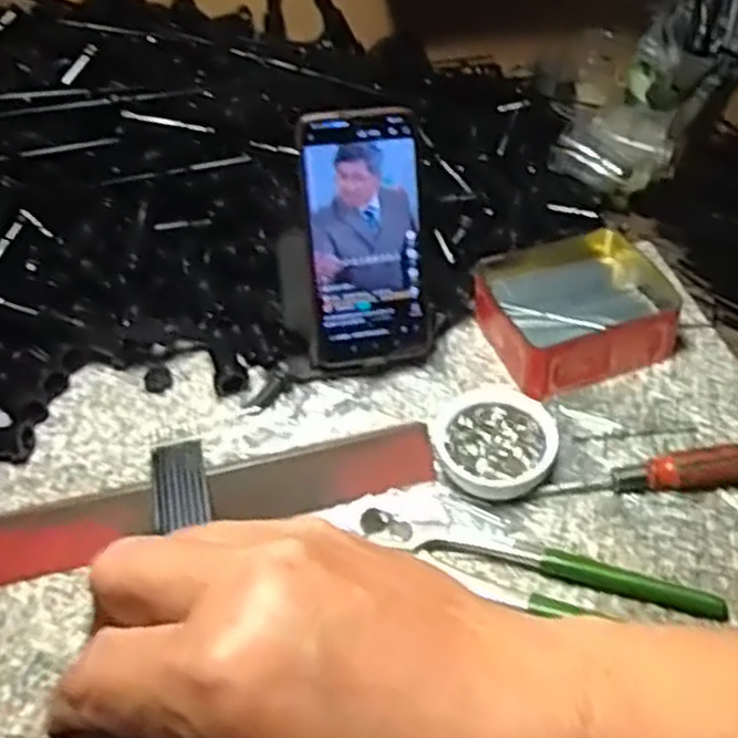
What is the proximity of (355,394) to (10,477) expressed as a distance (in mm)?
224

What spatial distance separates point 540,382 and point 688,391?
0.107 m

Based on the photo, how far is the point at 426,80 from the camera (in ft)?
2.546

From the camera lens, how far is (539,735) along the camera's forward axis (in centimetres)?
18.9

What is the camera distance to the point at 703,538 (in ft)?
1.655

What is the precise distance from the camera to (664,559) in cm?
49.8

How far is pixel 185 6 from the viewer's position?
2.326 feet

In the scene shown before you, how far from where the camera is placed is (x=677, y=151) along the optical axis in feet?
2.541

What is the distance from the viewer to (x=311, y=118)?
1.748ft

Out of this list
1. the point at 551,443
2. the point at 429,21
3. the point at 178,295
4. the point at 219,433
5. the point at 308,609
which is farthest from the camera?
the point at 429,21

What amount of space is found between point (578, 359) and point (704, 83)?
0.318 meters

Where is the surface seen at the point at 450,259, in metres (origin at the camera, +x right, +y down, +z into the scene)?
(0.063, -0.085, 0.637)

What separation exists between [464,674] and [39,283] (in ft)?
1.737

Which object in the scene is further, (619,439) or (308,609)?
(619,439)

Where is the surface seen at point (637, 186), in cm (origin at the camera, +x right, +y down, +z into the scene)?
(26.0, -17.8, 79.8)

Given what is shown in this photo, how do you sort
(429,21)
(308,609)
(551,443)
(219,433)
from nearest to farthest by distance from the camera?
1. (308,609)
2. (551,443)
3. (219,433)
4. (429,21)

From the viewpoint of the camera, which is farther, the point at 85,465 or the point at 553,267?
the point at 553,267

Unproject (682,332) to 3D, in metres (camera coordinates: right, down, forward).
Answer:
(0.232, -0.029, 0.621)

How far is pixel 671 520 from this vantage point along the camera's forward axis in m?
0.515

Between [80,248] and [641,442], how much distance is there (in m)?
0.419

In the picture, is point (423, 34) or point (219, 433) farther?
point (423, 34)

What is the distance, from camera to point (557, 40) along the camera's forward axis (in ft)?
2.698

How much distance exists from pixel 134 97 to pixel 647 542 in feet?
1.573
